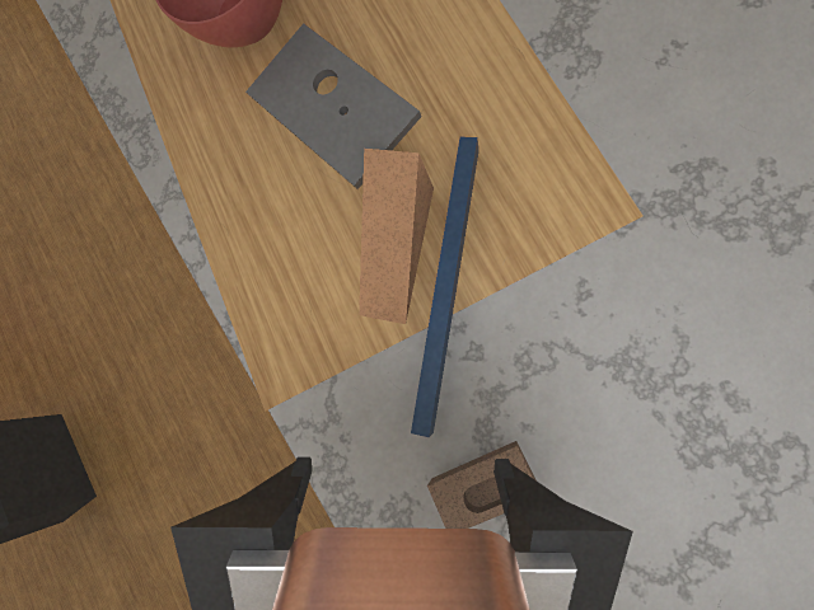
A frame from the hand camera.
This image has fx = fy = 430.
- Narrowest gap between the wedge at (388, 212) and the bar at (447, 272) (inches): 0.9
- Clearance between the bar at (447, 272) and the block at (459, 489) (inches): 1.4
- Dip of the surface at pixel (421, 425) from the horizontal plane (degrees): 0
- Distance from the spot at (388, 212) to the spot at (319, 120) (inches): 6.2
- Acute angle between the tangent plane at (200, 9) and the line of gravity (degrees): 34
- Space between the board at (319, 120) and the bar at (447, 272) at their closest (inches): 2.3
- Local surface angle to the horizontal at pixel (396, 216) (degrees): 28
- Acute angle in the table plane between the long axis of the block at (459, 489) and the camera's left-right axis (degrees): 25
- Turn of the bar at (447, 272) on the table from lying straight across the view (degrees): 80
